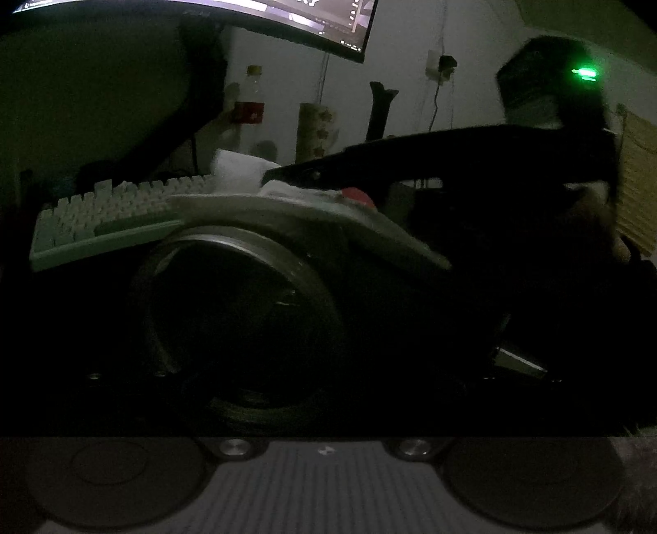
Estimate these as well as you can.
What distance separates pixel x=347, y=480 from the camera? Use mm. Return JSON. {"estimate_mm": 51}
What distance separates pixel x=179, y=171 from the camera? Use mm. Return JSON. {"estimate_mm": 511}
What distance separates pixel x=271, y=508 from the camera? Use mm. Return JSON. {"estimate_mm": 42}
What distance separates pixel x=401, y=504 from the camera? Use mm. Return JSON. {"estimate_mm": 43}
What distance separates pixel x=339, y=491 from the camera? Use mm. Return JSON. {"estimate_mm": 48}
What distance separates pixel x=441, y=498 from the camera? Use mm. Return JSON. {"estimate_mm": 43}
